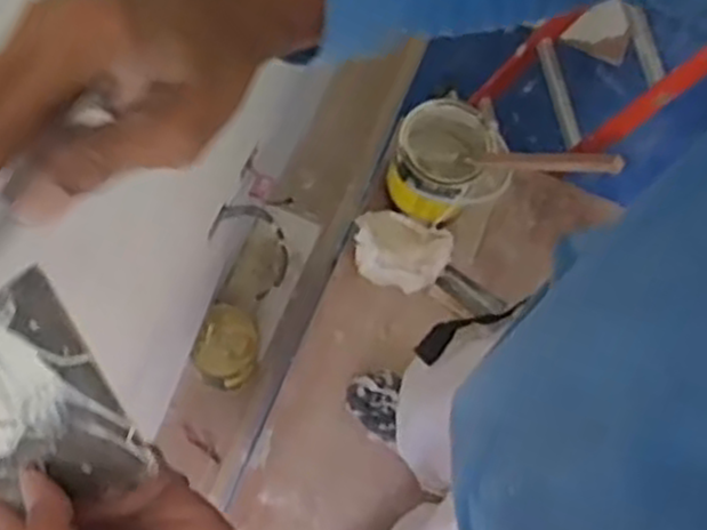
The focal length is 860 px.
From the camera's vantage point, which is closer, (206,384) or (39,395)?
(39,395)

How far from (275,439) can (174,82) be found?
4.375 ft

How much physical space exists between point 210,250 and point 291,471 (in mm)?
493

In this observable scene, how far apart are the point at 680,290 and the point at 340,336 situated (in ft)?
4.43

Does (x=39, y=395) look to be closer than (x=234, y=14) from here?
No

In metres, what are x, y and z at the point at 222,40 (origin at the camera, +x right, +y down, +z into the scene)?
(-0.049, -0.084, 0.320)

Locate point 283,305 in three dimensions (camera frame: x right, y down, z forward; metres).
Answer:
(-0.197, 0.115, 2.437)

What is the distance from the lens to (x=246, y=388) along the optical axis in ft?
7.88

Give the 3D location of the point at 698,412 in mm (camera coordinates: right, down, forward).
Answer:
(122, 52, 308)

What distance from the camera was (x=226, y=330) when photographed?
2.15m

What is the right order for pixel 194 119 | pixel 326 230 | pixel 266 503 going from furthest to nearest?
pixel 326 230
pixel 266 503
pixel 194 119

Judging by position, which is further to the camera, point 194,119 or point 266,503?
point 266,503

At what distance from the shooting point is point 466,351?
819 millimetres

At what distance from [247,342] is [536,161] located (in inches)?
40.79

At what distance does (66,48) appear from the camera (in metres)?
0.27

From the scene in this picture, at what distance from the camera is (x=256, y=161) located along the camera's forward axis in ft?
5.83

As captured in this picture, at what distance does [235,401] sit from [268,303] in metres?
0.29

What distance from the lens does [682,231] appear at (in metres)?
0.34

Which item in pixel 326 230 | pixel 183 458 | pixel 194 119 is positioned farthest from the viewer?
pixel 326 230

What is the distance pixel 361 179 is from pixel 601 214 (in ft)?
3.43

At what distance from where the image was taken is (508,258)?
1811mm

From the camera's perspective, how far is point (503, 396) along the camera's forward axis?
0.52 metres

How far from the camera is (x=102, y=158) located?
30.3 centimetres
